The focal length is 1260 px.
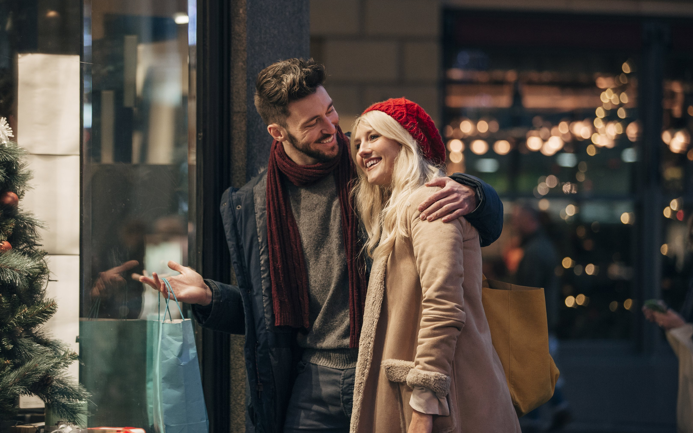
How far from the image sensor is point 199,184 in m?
6.39

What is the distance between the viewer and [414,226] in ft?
13.3

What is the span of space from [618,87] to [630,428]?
5984 mm

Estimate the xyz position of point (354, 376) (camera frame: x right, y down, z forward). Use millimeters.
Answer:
(29, 588, 4605)

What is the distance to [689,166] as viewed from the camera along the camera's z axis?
649 inches

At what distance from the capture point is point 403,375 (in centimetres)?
405

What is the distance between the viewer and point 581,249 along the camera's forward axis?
54.2 feet

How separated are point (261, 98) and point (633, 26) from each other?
11.5 m

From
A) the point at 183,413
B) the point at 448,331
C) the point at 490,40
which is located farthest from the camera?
the point at 490,40

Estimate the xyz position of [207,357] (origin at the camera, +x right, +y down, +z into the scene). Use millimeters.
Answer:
(-710, 718, 6406)

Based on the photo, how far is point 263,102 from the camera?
5156 mm

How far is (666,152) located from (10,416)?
12.8 metres

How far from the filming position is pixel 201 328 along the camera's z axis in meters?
6.46

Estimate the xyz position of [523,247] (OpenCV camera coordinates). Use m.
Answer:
(1.75, 0.31, 12.45)

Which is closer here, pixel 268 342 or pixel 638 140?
pixel 268 342

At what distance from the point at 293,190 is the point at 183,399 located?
976 millimetres

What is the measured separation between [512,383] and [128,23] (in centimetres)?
274

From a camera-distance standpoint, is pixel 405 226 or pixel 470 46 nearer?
pixel 405 226

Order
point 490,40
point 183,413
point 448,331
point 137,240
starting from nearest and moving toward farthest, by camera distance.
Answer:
point 448,331
point 183,413
point 137,240
point 490,40

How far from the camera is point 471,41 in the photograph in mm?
15617

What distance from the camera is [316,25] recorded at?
14.5m

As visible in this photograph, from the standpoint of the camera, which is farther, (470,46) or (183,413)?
(470,46)

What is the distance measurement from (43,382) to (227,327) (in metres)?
0.78
